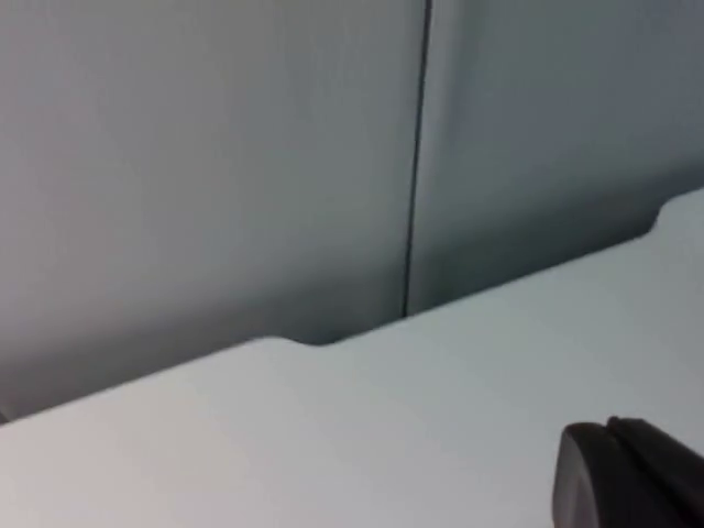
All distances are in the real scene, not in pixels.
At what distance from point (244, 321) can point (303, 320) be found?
58 mm

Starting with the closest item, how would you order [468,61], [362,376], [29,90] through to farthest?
1. [29,90]
2. [468,61]
3. [362,376]

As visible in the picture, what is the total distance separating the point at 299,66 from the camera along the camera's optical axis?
1.473ft

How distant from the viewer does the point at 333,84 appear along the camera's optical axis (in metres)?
0.469

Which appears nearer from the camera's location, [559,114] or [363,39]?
[363,39]

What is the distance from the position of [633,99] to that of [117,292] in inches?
18.00

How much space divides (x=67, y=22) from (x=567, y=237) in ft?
1.650

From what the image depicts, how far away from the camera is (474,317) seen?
2.028 ft

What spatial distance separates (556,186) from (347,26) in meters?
0.279

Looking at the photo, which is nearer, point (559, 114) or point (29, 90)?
point (29, 90)

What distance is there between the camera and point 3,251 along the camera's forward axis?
474 millimetres

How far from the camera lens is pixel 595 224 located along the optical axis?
2.304ft

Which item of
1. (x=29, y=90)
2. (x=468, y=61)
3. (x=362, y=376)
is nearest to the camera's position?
(x=29, y=90)

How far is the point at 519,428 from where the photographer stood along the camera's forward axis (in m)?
0.552

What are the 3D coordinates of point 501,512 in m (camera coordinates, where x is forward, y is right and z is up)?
(0.512, 0.109, -0.178)

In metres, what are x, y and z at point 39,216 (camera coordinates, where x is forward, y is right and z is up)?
(0.463, -0.216, 0.041)

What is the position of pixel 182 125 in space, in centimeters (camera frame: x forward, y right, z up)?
(45.1, -11.6, 10.0)

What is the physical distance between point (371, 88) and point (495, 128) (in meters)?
0.117

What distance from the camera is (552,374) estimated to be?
580mm

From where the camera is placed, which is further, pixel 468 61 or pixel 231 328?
pixel 231 328

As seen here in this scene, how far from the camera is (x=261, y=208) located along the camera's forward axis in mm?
528

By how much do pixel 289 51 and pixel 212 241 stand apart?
0.169m

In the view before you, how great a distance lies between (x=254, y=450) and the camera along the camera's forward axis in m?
0.547
